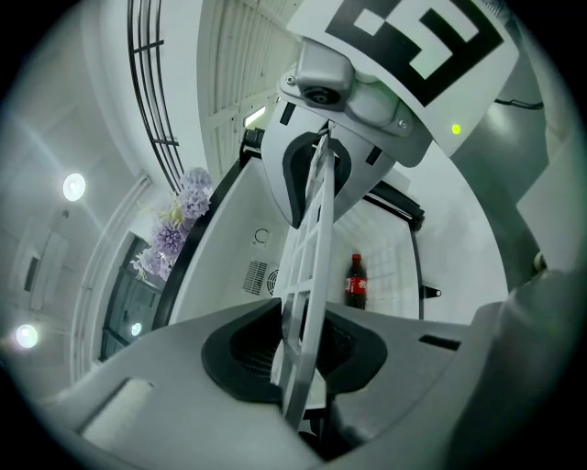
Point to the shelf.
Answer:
(316, 216)

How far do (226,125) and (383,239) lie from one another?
2.881 meters

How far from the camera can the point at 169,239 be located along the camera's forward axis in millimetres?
158

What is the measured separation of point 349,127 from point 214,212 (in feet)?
0.624

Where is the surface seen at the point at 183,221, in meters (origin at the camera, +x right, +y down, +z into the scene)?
(-0.152, -0.016, 0.164)

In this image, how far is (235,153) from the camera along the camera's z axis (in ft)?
9.113

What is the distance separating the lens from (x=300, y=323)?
8.3 cm

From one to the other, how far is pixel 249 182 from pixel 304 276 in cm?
23.1

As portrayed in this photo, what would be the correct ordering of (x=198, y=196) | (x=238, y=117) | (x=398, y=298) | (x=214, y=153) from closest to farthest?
(x=198, y=196) → (x=398, y=298) → (x=214, y=153) → (x=238, y=117)

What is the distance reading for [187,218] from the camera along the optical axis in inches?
6.41

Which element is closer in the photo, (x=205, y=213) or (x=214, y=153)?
(x=205, y=213)

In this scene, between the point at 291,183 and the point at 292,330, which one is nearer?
the point at 292,330

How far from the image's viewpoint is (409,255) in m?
0.274

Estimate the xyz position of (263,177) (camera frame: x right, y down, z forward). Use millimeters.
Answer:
(-64, -122, 288)

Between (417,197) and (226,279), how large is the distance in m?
0.560

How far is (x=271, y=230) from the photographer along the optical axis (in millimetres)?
417

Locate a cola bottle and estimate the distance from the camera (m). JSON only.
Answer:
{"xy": [357, 282], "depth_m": 0.359}

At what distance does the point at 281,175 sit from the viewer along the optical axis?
0.358 ft

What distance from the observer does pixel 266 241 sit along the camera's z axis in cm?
40.1
